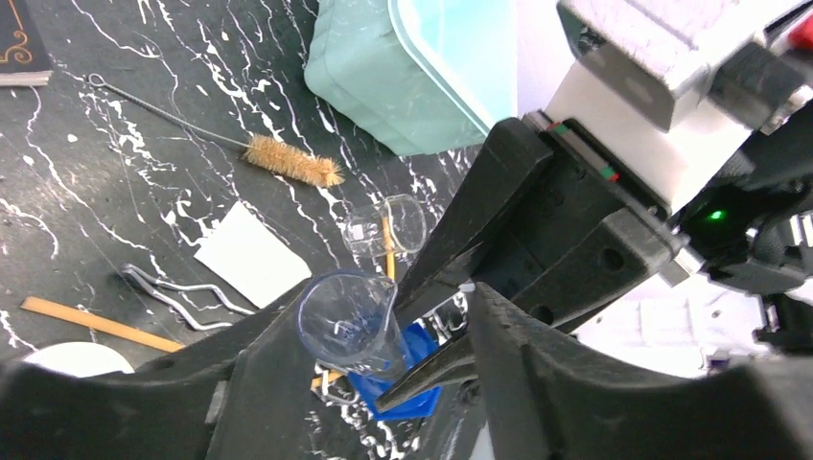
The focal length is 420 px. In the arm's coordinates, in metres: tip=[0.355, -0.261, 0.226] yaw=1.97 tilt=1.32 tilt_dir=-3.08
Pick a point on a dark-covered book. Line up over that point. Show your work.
Dark-covered book: pixel (24, 57)
Spot straight below the gripper: (145, 312)
Gap right in the picture: about -0.091 m
Gap up in the picture: about 0.132 m
Picture right, in the arm's axes = (cos(yaw), sin(yaw)) = (cos(1.97), sin(1.97)) = (-0.389, 0.921)
Picture up, in the arm's axes = (-sin(yaw), cos(yaw)) = (-0.921, -0.389)
Move = gap right * picture right + gap up * picture up = -0.091 * (-0.389, 0.921) + 0.132 * (-0.921, -0.389) = (-0.086, -0.135) m
New position = tip + move = (0.355, -0.261) + (-0.086, -0.135) = (0.269, -0.396) m
Length of the move = sqrt((-0.086)^2 + (-0.135)^2) = 0.160 m
Lined up before moving (within 0.02 m)? 0.160 >= 0.02, so no
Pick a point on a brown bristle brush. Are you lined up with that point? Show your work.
Brown bristle brush: pixel (269, 153)
Spot straight below the gripper: (145, 312)
Gap right in the picture: about 0.070 m
Gap up in the picture: about 0.137 m
Picture right, in the arm's axes = (cos(yaw), sin(yaw)) = (cos(1.97), sin(1.97)) = (-0.389, 0.921)
Picture up, in the arm's axes = (-sin(yaw), cos(yaw)) = (-0.921, -0.389)
Move = gap right * picture right + gap up * picture up = 0.070 * (-0.389, 0.921) + 0.137 * (-0.921, -0.389) = (-0.153, 0.011) m
New position = tip + move = (0.355, -0.261) + (-0.153, 0.011) = (0.202, -0.250) m
Length of the move = sqrt((-0.153)^2 + 0.011^2) = 0.153 m
Lined up (within 0.02 m)? 0.153 >= 0.02, so no
